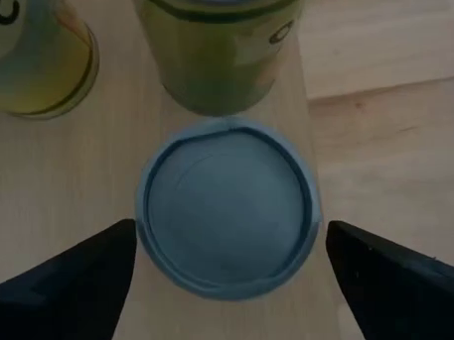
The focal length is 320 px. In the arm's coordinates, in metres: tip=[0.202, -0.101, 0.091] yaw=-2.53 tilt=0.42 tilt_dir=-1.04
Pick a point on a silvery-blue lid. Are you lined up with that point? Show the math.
Silvery-blue lid: at (227, 210)
Going straight down, the gripper lands at: (234, 236)
Offset right in the picture ≈ -0.002 m
Offset up in the picture ≈ 0.009 m
Picture right, in the arm's axes = (cos(yaw), sin(yaw)) = (cos(-2.53), sin(-2.53)) = (-0.819, -0.574)
Picture up, in the arm's axes = (-sin(yaw), cos(yaw)) = (0.574, -0.819)
Move = offset right × picture right + offset up × picture up = -0.002 × (-0.819, -0.574) + 0.009 × (0.574, -0.819) = (0.007, -0.006) m
Goal = tip + move = (0.202, -0.101) + (0.007, -0.006) = (0.209, -0.107) m
Length of the move = √(0.007² + (-0.006)²) = 0.009 m
Lined up (within 0.02 m)? 0.009 < 0.02, so yes
